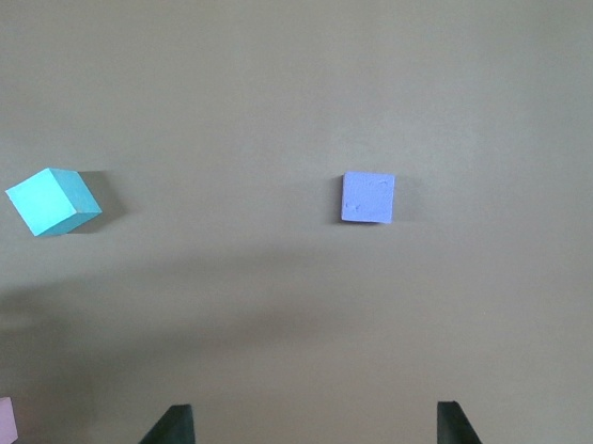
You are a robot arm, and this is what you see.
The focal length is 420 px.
Is the purple cube at 367,197 small enough across to fit a 130 millimeters opening?
(A) Yes (B) No
Answer: A
What is the distance between the cyan cube at 51,200 and the purple cube at 367,197, measured point to point?
(A) 1105 millimeters (B) 375 millimeters (C) 644 millimeters (D) 219 millimeters
Answer: B
